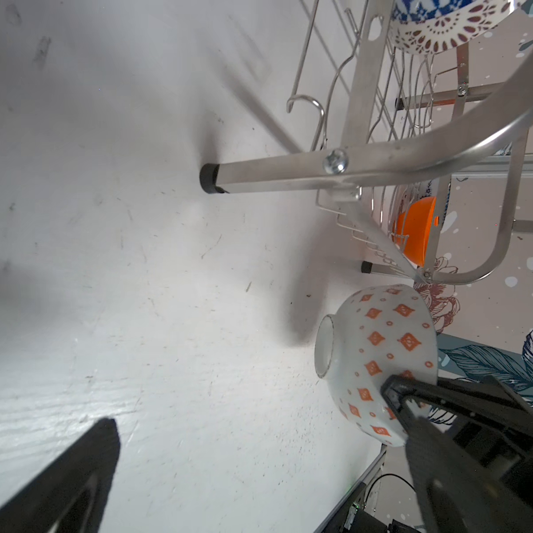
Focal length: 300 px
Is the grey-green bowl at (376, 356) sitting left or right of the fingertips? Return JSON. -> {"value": "right"}
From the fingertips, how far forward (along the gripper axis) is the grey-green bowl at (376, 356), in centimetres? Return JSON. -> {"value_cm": 9.4}
